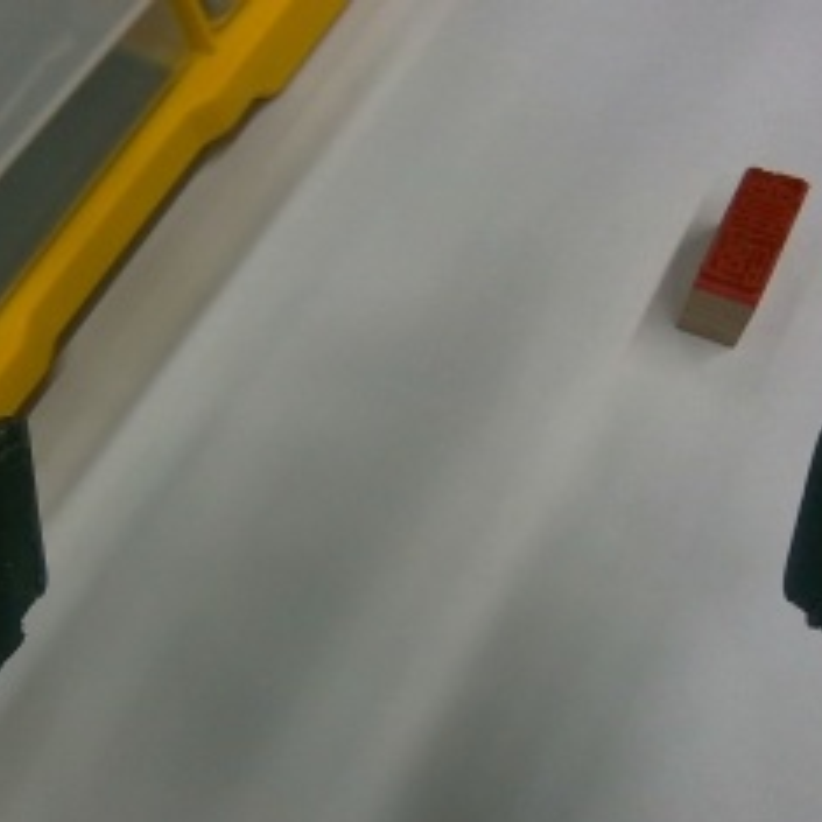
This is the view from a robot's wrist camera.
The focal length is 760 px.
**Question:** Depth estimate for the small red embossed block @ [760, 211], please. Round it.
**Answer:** Roughly 18 centimeters

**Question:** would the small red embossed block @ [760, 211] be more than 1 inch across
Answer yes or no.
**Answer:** No

